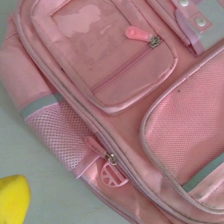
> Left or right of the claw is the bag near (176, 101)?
right
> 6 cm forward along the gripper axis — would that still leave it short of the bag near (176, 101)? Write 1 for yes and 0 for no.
1
